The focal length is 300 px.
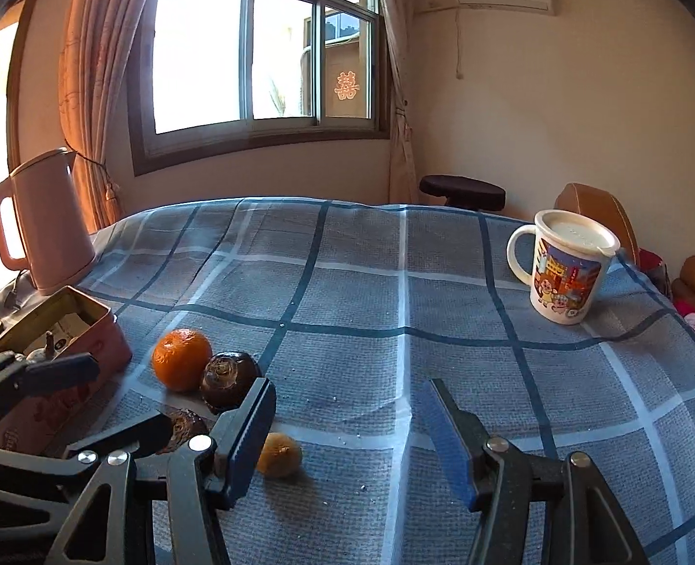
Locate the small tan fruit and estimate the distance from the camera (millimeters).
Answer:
(279, 461), 128 millimeters

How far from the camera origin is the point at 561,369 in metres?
0.198

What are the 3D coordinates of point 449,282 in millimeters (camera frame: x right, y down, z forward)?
(111, 0, 314)

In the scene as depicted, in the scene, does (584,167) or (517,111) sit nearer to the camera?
(584,167)

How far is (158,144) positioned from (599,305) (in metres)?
1.439

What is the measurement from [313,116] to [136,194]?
1.144 m

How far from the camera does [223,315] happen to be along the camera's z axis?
10.31 inches

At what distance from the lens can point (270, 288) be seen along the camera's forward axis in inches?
12.05

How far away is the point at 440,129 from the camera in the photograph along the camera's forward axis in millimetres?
2141

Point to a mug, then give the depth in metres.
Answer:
(566, 272), 0.225 metres

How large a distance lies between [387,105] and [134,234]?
7.026 feet

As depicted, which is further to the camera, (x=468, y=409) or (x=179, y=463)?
(x=468, y=409)

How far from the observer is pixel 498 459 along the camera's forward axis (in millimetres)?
63

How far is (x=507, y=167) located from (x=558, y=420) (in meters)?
2.303

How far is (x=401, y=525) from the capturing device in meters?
0.107

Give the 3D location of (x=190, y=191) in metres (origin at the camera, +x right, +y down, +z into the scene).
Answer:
(-0.681, -0.412, 1.147)

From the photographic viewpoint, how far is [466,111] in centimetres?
194.5

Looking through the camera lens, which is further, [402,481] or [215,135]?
[215,135]

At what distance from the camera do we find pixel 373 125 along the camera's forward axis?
2031 mm
